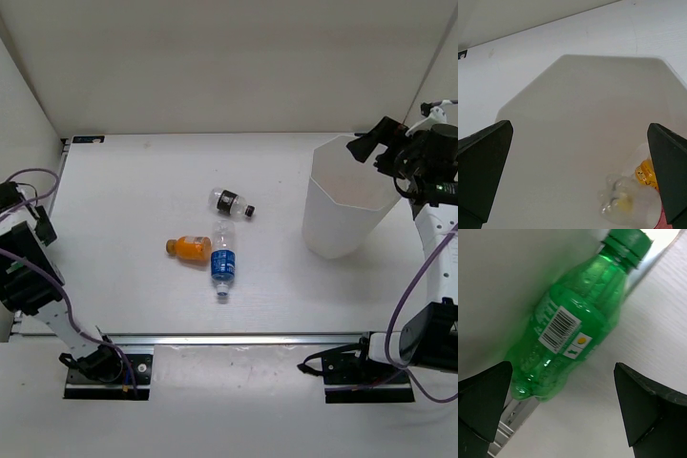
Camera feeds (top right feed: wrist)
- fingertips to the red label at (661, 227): 316 millimetres
